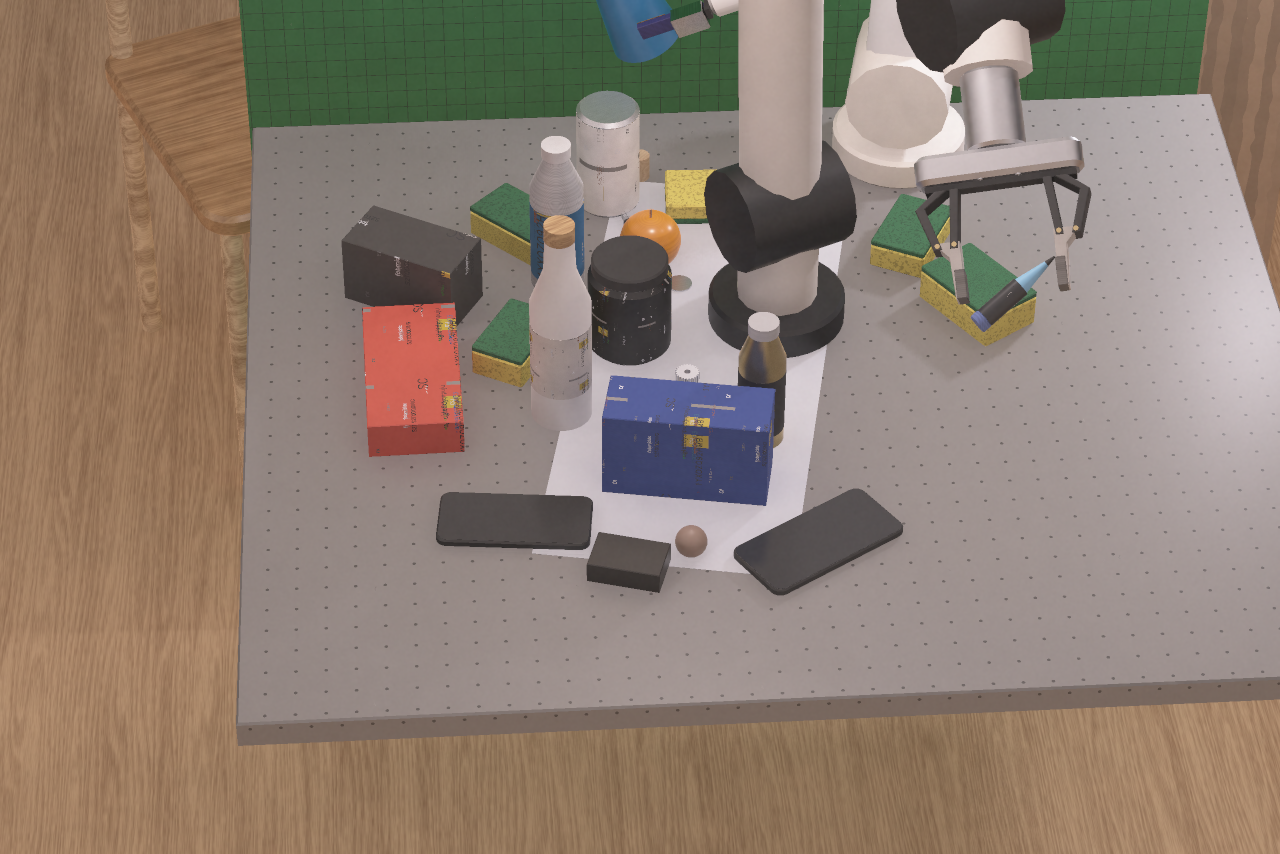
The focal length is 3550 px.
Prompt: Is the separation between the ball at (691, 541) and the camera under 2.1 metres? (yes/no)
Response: No.

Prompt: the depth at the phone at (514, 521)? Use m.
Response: 3.36 metres.

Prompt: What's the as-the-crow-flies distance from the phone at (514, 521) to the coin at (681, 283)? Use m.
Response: 0.40 metres.

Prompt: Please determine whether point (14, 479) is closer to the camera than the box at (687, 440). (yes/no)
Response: No.

